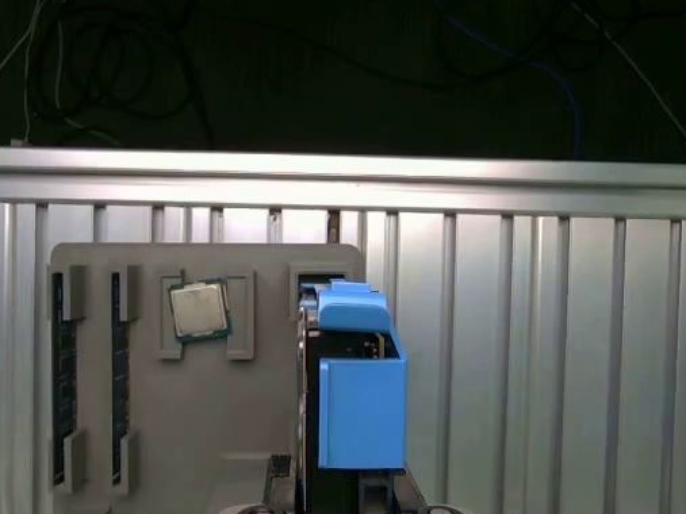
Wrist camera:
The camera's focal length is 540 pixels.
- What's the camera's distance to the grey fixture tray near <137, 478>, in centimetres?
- 34.6 cm.
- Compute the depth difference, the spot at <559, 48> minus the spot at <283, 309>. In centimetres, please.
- 87.2 cm.
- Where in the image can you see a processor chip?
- <198, 310>
